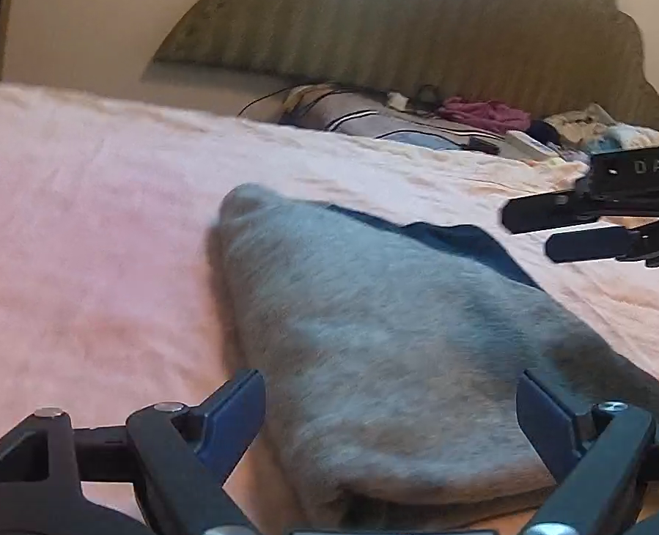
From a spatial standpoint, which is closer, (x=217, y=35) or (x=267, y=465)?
(x=267, y=465)

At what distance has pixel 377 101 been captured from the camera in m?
1.327

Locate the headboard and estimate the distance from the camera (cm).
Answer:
[437,16], 145.9 cm

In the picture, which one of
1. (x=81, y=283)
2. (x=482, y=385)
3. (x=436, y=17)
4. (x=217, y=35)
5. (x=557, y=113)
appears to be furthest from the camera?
(x=557, y=113)

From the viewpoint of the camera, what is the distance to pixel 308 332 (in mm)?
229

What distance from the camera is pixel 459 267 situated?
0.309 meters

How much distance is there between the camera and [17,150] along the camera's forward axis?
42.9cm

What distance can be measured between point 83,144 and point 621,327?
1.648 ft

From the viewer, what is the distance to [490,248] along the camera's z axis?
1.207 feet

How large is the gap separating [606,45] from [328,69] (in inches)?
42.76

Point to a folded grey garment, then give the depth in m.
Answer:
[400,346], 0.236 m

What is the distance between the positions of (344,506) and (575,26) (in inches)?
75.31

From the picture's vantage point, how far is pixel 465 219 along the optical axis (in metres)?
0.536

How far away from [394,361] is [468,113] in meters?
1.420

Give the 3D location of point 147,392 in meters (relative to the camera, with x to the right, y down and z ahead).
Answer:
(-0.078, 0.053, 0.219)

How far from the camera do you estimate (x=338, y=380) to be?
0.681ft

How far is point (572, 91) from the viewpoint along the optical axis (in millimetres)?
1750

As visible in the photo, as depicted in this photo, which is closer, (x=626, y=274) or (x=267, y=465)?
(x=267, y=465)

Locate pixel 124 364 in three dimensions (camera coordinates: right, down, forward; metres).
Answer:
(-0.092, 0.043, 0.232)
